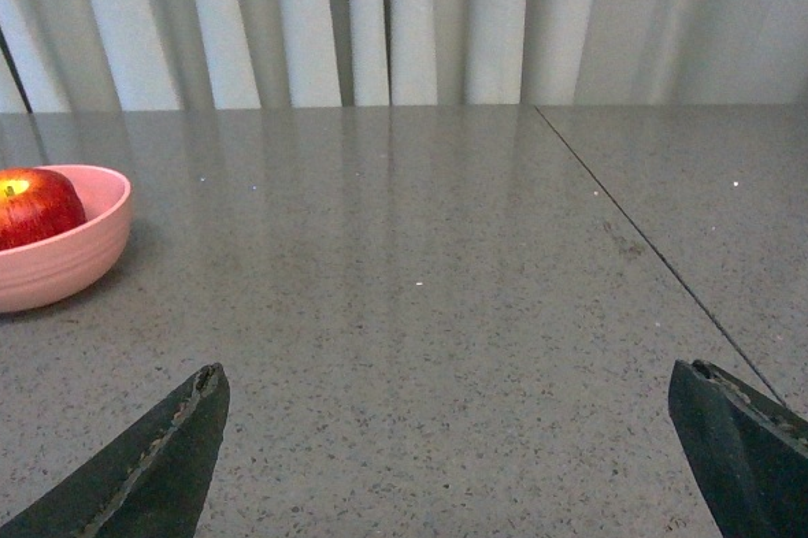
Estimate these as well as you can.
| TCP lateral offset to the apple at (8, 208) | 0.225 meters left |
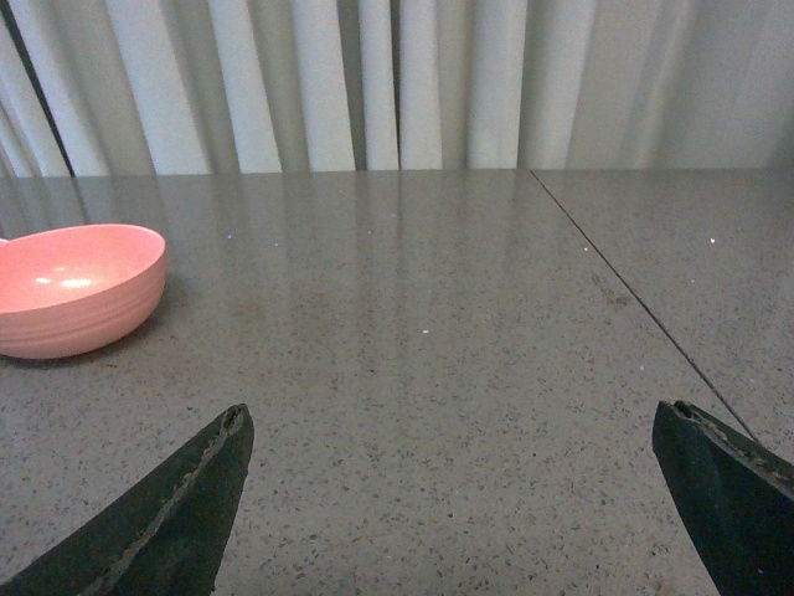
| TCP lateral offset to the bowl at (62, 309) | 0.198 meters left |
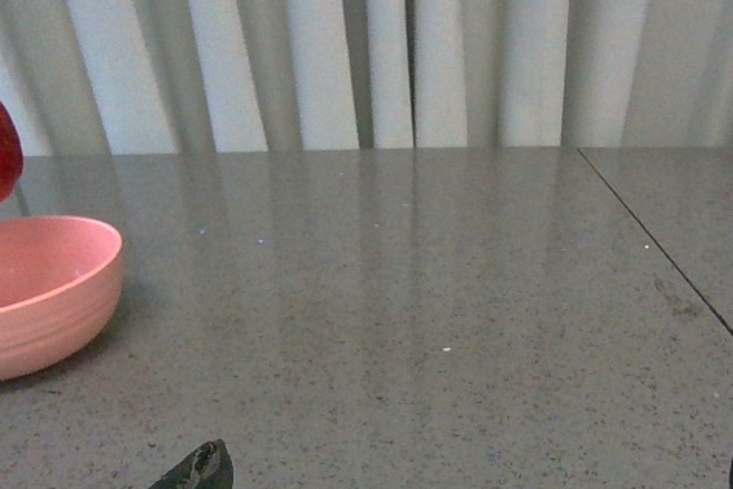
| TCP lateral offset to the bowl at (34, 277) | 0.247 meters left |
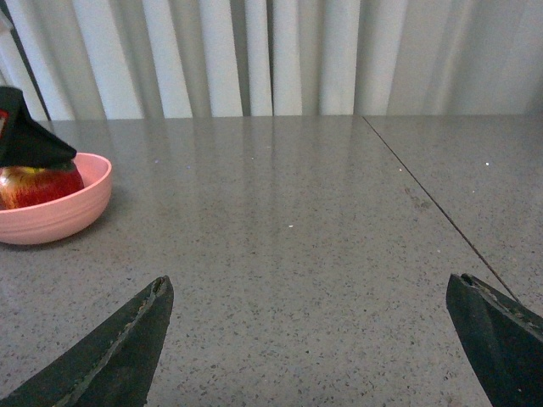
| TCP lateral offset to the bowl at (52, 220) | 0.197 meters left |
